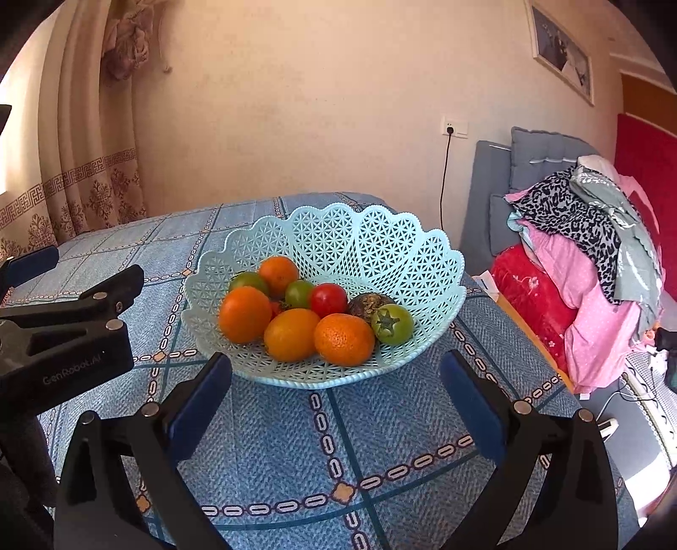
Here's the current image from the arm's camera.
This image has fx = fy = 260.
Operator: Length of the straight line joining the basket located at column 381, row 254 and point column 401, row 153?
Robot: 110.5 cm
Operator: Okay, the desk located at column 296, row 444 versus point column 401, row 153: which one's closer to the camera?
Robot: The desk located at column 296, row 444
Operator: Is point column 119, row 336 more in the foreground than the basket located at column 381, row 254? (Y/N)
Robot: Y
